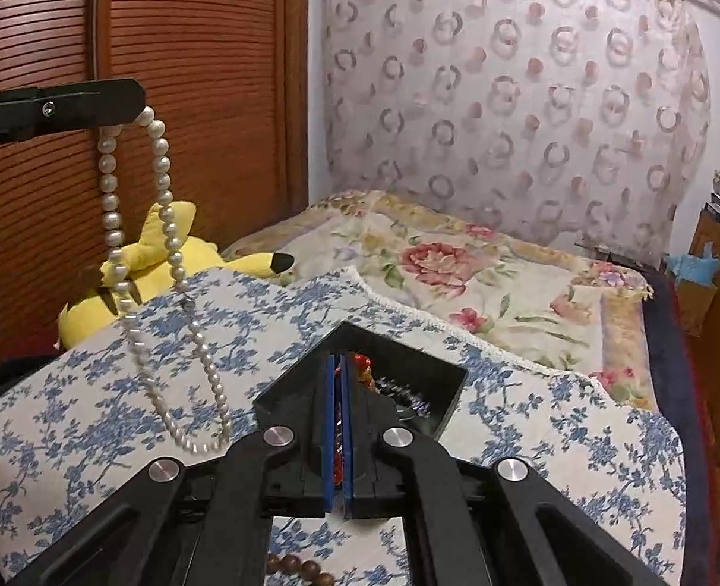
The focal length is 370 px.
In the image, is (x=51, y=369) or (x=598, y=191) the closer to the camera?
(x=51, y=369)

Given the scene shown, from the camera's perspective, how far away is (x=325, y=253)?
1116mm

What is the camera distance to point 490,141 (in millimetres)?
1802

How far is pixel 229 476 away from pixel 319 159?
8.064 ft

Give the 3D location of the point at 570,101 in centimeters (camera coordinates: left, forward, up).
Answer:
(-112.0, 148.6, 97.0)

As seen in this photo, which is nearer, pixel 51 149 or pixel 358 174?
pixel 51 149

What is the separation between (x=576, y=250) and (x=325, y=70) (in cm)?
187.4

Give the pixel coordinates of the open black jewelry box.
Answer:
(449, 387)

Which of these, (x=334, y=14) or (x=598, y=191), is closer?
(x=598, y=191)

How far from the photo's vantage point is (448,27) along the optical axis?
156.7 cm

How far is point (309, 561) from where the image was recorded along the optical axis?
0.199 meters

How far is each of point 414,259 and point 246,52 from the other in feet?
2.908

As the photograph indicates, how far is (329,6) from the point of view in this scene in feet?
5.747

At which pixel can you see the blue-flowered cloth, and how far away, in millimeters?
(60, 426), 259 millimeters

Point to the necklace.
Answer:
(164, 277)

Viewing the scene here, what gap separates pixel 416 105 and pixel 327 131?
637 millimetres

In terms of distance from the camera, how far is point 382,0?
5.298ft

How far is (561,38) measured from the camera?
1.331m

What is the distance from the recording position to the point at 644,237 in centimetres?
156.3

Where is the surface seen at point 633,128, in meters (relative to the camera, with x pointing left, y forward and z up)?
(-1.448, 1.365, 0.817)
